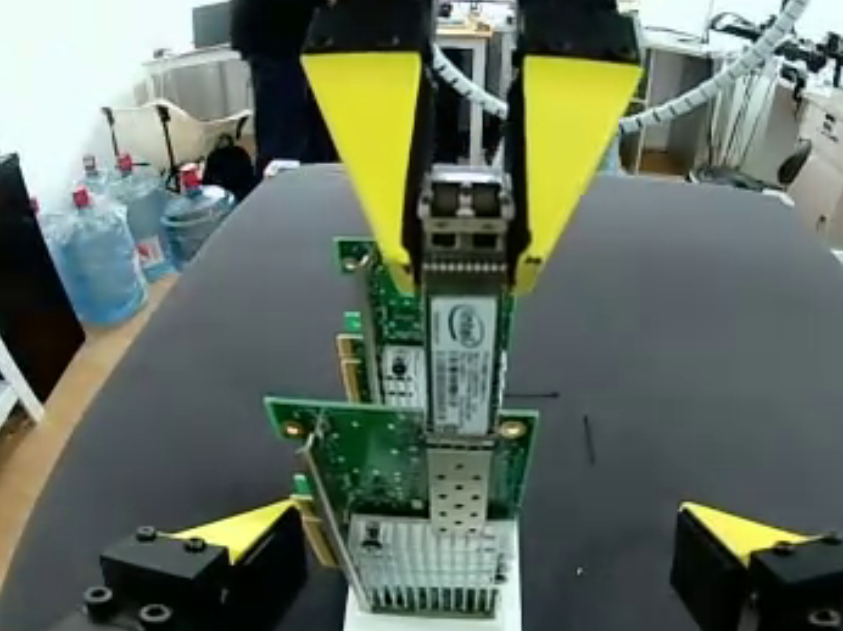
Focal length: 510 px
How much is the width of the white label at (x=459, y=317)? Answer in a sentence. The white label at (x=459, y=317) has a width of 0.013 m.
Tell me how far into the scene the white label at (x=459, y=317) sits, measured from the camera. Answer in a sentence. The white label at (x=459, y=317) is at a depth of 0.099 m.
